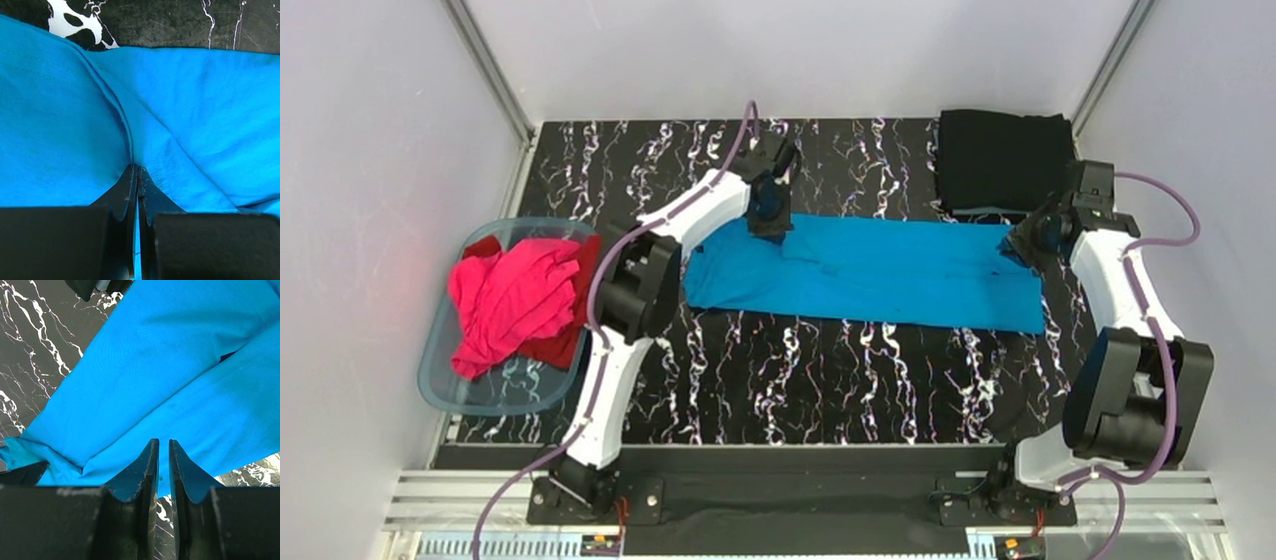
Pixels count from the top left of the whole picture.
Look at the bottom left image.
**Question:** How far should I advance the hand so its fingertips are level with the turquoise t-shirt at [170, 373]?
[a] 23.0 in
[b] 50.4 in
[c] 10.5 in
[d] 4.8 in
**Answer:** [d] 4.8 in

